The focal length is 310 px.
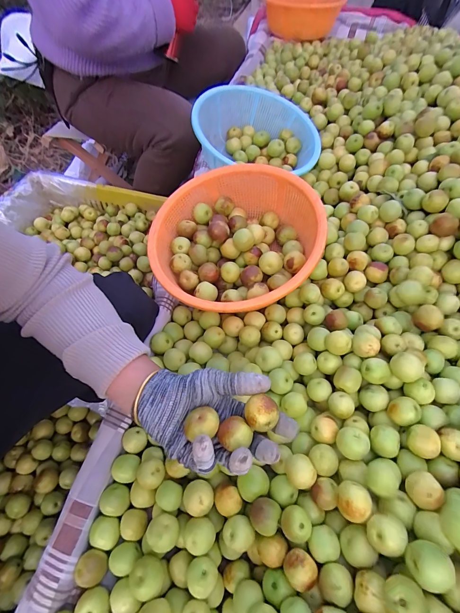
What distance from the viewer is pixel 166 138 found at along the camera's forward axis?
77.4 centimetres

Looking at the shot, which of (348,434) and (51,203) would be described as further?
(51,203)

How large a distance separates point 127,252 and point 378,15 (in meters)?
1.348

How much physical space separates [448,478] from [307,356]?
0.193 m

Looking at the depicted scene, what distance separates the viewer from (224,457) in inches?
11.23

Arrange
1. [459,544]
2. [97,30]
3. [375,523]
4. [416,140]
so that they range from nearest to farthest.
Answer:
1. [459,544]
2. [375,523]
3. [416,140]
4. [97,30]

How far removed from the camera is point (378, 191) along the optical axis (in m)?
0.561

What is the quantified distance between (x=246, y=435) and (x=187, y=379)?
7.7 centimetres

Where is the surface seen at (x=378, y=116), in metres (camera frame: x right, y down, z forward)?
(0.309, -0.394, 0.636)

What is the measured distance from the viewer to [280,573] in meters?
0.310

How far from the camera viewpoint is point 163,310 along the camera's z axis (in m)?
0.481

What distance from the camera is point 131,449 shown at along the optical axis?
39.9 centimetres

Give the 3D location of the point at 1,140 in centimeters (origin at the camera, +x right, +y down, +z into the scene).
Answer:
(-114.4, -83.2, 153.2)

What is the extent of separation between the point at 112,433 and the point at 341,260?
1.365 feet

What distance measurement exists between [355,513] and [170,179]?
858 mm

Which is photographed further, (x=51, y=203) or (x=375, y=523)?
(x=51, y=203)

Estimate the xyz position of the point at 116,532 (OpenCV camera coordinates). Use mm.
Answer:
(-132, 263, 356)

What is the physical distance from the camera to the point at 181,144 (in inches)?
30.38

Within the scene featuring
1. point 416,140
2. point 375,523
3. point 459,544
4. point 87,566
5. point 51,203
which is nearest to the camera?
point 459,544

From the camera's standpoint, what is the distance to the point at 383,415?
379mm

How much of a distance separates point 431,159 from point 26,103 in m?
2.018

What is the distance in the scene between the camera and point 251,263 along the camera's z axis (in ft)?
1.585

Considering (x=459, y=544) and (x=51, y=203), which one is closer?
(x=459, y=544)
